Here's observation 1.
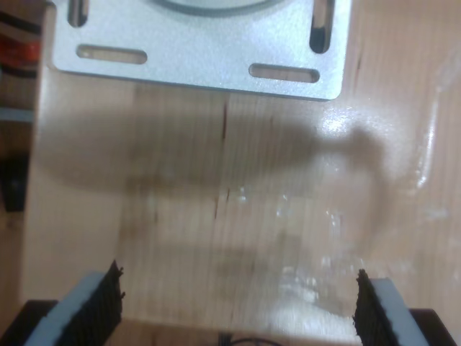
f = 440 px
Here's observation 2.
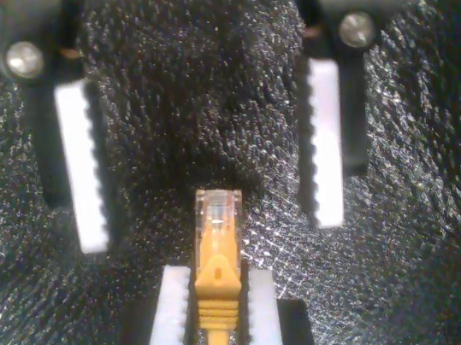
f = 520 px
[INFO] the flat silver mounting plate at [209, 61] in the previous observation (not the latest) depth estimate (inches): 8.0
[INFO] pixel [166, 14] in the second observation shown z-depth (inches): 17.2
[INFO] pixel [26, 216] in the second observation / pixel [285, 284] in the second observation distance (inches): 8.8
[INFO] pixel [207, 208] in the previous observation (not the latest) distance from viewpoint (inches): 8.4
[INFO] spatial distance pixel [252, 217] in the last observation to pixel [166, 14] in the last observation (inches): 7.3
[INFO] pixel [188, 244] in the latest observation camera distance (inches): 17.1
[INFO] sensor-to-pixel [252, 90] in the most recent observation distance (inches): 17.2
